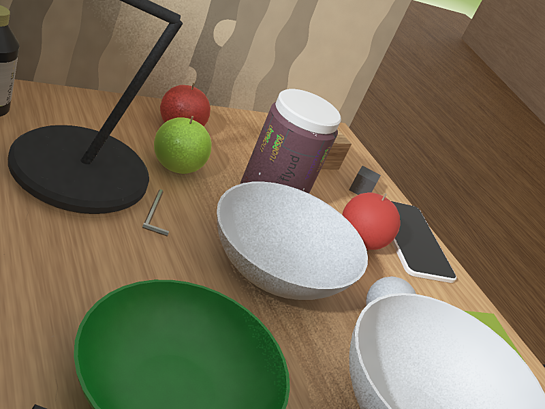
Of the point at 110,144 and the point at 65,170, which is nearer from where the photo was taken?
the point at 65,170

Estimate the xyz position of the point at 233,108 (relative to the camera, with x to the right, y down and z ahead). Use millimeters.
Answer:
(-62, -152, 1021)

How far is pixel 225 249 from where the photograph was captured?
2.197ft

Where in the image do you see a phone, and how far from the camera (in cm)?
[420, 247], 87.2 cm

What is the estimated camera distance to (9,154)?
0.70m

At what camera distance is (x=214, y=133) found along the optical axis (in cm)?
93.6

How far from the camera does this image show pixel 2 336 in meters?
0.53

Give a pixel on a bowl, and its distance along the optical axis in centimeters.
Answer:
(289,241), 77.4 centimeters

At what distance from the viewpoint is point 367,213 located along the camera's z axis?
31.19 inches

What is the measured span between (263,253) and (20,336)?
29.2 centimetres

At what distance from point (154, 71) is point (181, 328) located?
46.2 centimetres

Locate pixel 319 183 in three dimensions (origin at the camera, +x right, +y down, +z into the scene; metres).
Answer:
(0.069, -0.031, 0.931)

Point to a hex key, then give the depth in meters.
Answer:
(151, 215), 0.723 meters

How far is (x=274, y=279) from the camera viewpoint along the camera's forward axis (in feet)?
2.08

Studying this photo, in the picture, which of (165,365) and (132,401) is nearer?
(132,401)

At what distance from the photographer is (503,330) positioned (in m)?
0.79

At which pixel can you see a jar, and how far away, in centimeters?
(293, 140), 75.8 centimeters

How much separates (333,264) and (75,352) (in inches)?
13.44

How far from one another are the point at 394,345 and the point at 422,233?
0.902ft

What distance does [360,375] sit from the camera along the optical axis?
1.803 ft

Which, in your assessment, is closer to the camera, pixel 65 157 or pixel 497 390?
pixel 497 390
